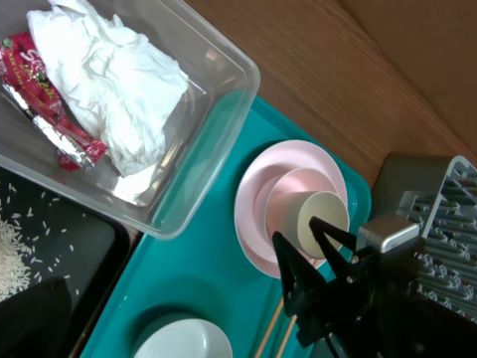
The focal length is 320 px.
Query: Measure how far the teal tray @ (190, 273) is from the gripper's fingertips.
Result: 31.4 centimeters away.
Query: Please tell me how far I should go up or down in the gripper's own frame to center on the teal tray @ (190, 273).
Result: Go 20.6 centimeters down.
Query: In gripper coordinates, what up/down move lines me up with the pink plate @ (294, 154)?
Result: Move the gripper 8.9 centimeters down.
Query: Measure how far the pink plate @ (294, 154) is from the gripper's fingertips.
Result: 35.9 centimeters away.
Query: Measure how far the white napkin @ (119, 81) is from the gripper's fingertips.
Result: 28.0 centimeters away.
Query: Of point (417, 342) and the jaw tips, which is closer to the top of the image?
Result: The jaw tips are nearer the top of the image than point (417, 342).
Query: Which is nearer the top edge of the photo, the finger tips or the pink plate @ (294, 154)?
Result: The pink plate @ (294, 154) is closer to the top edge than the finger tips.
